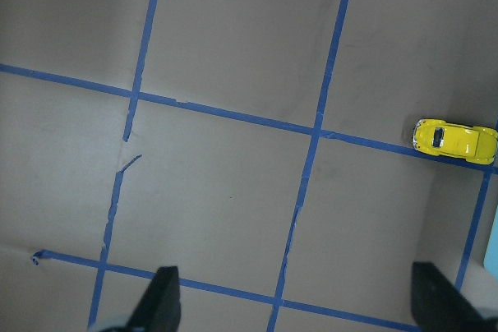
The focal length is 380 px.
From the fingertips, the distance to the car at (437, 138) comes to 15 in.
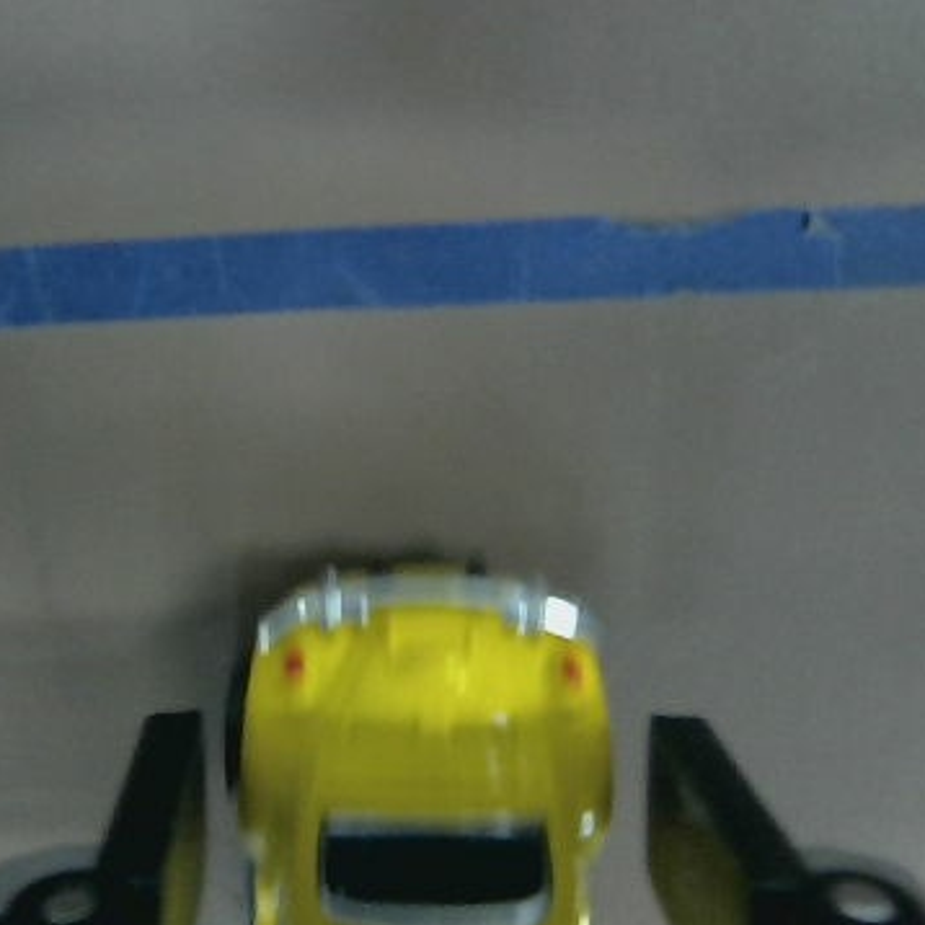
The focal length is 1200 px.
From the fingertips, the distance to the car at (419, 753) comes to 1 in.
